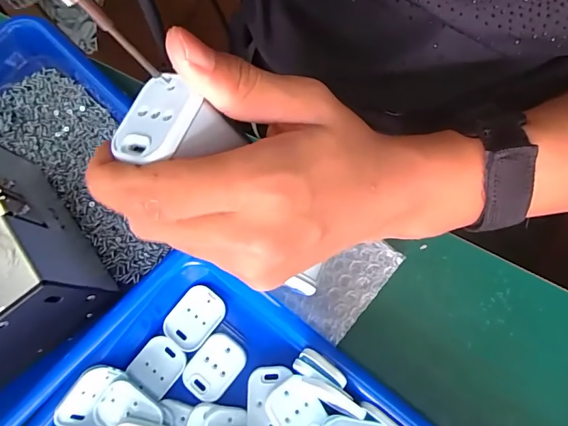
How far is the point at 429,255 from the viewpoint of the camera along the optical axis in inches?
10.74

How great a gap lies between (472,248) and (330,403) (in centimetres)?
13.9

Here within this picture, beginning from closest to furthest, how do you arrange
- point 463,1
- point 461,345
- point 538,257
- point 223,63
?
point 223,63
point 463,1
point 461,345
point 538,257

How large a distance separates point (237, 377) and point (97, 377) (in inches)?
3.25

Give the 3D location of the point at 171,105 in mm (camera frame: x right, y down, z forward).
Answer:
(-42, -40, 154)

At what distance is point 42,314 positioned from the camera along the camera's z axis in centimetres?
22.6

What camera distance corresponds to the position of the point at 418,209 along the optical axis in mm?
197

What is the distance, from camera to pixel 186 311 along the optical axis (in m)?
0.27

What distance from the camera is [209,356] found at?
262mm

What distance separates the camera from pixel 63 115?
32.2 cm

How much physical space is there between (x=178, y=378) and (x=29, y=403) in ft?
0.27

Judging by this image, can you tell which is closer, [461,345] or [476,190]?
[476,190]

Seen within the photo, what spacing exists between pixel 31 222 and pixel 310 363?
17.8cm

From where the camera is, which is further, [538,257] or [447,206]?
[538,257]

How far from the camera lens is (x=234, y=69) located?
0.15 meters

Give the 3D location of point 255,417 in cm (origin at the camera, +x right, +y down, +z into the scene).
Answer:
(-1.7, 12.3, 24.4)

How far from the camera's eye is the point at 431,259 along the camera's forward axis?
272 mm

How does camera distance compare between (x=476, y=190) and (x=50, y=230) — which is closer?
(x=476, y=190)

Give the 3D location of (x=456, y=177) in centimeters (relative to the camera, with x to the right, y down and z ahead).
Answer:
(8.4, -1.7, 19.2)

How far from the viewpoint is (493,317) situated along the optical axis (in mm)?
254

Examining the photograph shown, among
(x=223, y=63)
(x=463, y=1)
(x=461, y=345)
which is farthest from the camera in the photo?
(x=461, y=345)

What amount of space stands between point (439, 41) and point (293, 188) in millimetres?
146

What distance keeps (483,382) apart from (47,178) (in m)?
0.33
